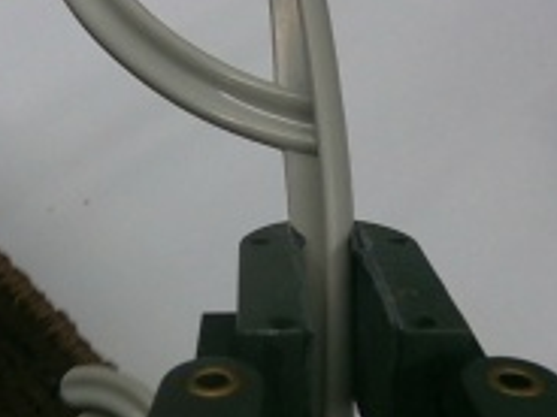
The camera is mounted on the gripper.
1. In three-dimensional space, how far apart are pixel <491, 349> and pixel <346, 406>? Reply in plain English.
It comes to 29.3 centimeters.
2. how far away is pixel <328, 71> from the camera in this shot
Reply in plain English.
I'd say 9.0 centimeters.
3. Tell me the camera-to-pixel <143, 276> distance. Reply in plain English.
It's 34.3 centimeters away.
